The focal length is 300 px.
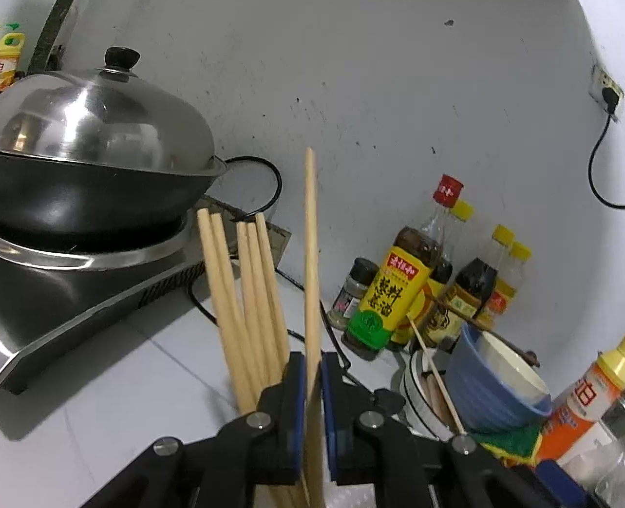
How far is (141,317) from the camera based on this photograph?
0.935 ft

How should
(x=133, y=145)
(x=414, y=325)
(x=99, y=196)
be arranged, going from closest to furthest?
(x=99, y=196) → (x=133, y=145) → (x=414, y=325)

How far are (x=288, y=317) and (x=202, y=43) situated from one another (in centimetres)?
53.5

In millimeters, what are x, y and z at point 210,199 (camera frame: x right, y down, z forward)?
(-181, -99, 509)

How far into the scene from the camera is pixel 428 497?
0.146 ft

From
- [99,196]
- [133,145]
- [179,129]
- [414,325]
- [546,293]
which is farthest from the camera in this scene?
[546,293]

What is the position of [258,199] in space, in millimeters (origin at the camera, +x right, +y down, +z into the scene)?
(-91, -93, 501)

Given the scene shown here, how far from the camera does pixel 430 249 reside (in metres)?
0.342

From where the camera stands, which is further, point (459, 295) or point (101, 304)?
point (459, 295)

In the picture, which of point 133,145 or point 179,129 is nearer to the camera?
point 133,145

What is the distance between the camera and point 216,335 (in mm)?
316

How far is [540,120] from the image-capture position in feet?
1.172

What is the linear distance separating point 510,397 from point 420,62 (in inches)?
18.87

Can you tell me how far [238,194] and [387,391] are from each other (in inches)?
15.45

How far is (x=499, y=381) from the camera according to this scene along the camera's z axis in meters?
0.231

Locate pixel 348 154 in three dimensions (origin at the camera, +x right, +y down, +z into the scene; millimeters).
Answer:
(57, -158, 454)

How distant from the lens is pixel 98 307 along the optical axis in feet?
0.554

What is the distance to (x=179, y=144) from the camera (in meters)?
0.234

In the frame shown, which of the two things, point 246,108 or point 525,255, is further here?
point 246,108

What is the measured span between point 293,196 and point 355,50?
27.6cm

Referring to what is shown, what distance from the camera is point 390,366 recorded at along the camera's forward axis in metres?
0.399

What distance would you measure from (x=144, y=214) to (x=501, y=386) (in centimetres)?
36.3

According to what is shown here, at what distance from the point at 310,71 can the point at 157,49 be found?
1.162ft
